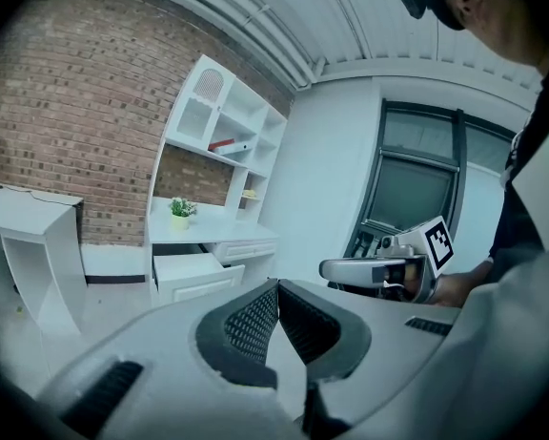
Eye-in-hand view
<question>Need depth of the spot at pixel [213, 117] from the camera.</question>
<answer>833 mm</answer>
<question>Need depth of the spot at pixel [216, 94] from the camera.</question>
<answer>772 mm</answer>
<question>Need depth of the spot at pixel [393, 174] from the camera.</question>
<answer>1251 mm</answer>
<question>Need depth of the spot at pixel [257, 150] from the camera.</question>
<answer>1461 mm</answer>
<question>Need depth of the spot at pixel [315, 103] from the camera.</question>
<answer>1455 mm</answer>
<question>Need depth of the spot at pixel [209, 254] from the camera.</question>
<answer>879 mm</answer>
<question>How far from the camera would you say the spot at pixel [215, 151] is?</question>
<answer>1001 mm</answer>
